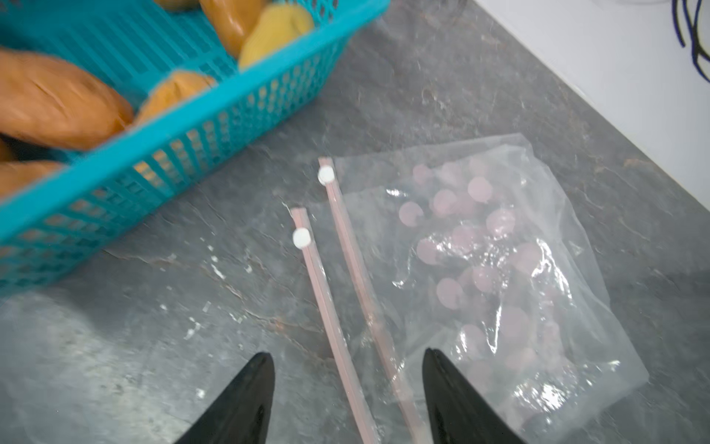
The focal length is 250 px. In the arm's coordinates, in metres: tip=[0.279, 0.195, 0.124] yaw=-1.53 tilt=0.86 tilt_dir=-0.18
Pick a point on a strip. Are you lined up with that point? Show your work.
Strip: pixel (326, 307)
Spot straight below the gripper: (313, 342)
Gap right in the picture ≈ 0.009 m
Gap up in the picture ≈ 0.025 m
Picture right, in the arm's axes = (cos(yaw), sin(yaw)) = (cos(-1.53), sin(-1.53)) = (0.041, -0.999)
Picture up, in the arm's axes = (-sin(yaw), cos(yaw)) = (0.999, 0.041)
Move = gap right × picture right + gap up × picture up = 0.009 × (0.041, -0.999) + 0.025 × (0.999, 0.041) = (0.025, -0.008) m
Goal = tip + move = (0.279, 0.195) + (0.025, -0.008) = (0.304, 0.187) m
Length of the move = √(0.025² + (-0.008)²) = 0.026 m
Lined up (within 0.02 m)? 0.026 ≥ 0.02, so no
